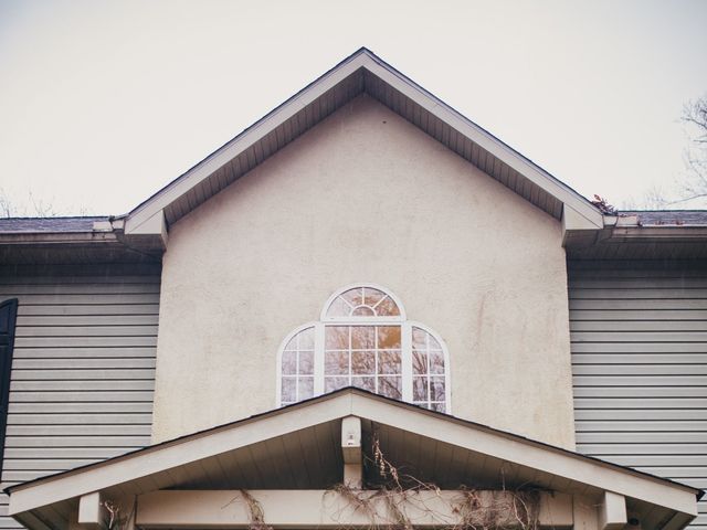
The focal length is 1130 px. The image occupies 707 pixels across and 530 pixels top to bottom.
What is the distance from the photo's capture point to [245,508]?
9.70 m

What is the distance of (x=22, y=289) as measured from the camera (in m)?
13.3

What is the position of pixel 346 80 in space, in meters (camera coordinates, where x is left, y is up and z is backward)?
(0.08, 2.12, -12.93)

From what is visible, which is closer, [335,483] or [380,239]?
[335,483]

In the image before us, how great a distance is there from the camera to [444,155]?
43.0ft

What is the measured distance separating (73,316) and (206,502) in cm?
411

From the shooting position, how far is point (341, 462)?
1028 cm

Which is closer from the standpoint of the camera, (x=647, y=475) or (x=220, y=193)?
(x=647, y=475)

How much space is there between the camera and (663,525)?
950 centimetres

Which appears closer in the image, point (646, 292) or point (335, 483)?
point (335, 483)

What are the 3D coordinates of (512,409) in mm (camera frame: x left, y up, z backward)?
(-1677, -1525, -11914)

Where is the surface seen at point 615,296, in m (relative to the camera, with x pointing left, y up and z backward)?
(-3.01, -0.36, -12.93)

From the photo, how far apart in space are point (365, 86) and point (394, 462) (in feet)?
16.6

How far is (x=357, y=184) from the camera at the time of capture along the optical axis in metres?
13.0

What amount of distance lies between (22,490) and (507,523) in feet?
13.4

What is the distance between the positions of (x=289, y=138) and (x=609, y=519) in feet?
19.7

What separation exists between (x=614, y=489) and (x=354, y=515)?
2.19 meters

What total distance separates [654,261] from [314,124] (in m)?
4.28

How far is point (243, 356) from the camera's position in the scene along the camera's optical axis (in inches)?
482

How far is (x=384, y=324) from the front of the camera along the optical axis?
1232cm

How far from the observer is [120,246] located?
1299 cm
